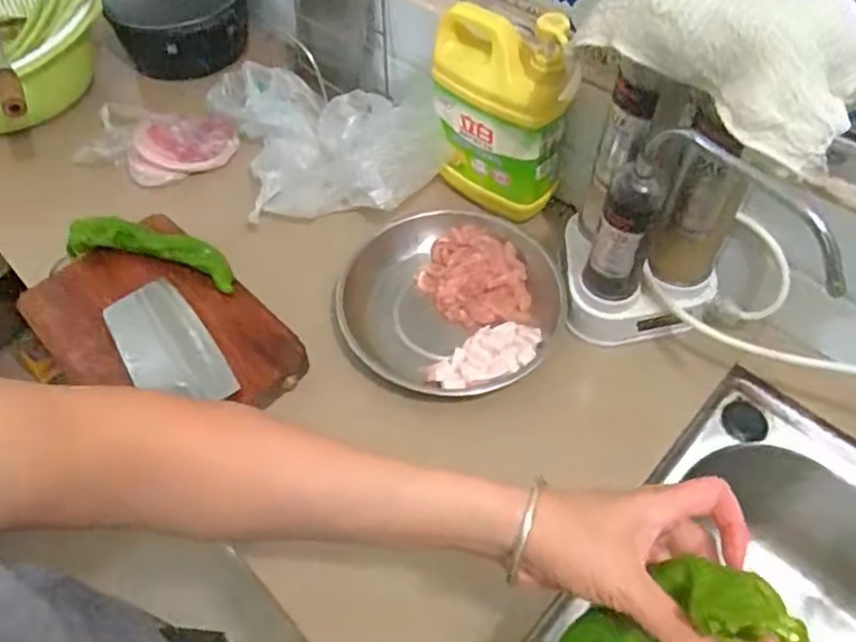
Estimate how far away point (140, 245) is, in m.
0.704
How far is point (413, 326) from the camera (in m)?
0.674
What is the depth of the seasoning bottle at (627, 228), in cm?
59.0
